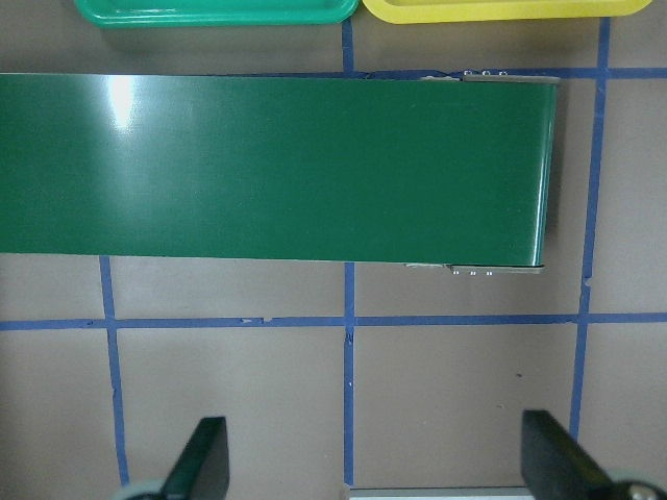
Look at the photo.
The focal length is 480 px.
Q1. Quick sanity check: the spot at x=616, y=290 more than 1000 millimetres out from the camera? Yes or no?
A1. no

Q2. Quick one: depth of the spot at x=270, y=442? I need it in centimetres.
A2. That's 51.9 centimetres.

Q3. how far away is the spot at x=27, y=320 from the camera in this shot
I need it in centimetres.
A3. It's 49.8 centimetres away.

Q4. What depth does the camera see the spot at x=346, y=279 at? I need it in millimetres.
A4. Somewhere near 488 millimetres.

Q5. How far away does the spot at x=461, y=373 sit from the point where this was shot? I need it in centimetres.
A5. I'd say 50.4 centimetres.

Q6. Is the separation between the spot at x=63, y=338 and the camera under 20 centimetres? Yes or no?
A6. no

